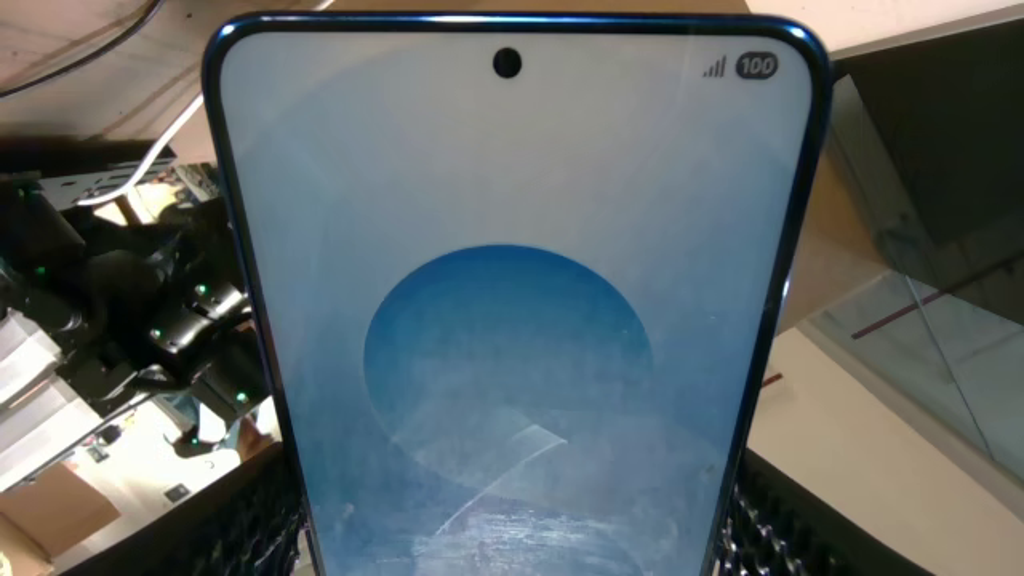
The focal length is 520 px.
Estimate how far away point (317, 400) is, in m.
0.081
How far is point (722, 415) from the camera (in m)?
0.080
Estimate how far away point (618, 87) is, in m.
0.062
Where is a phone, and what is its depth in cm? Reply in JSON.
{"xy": [517, 181], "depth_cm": 6.6}
